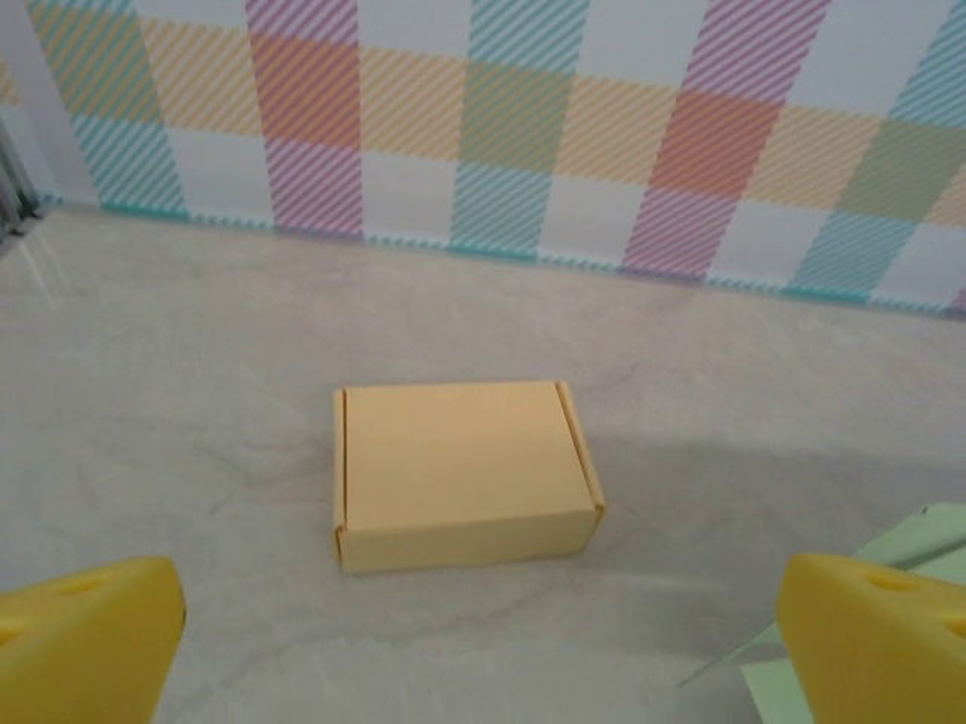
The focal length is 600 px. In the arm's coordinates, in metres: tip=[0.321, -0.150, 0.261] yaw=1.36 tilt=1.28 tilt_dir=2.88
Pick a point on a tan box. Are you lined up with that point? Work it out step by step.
Tan box: at (461, 475)
Going straight down, the gripper lands: below the image
Offset right in the image ≈ 0.020 m
Offset up in the image ≈ 0.165 m
Image right, in the arm's axes = (cos(yaw), sin(yaw)) = (cos(1.36), sin(1.36)) = (0.209, 0.978)
Image up, in the arm's axes = (-sin(yaw), cos(yaw)) = (-0.978, 0.209)
Move = offset right × image right + offset up × image up = 0.020 × (0.209, 0.978) + 0.165 × (-0.978, 0.209) = (-0.157, 0.054) m
Target = tip + move = (0.321, -0.150) + (-0.157, 0.054) = (0.164, -0.096) m
Distance to move = √((-0.157)² + 0.054²) = 0.166 m
Lined up (within 0.02 m)? 0.166 ≥ 0.02, so no
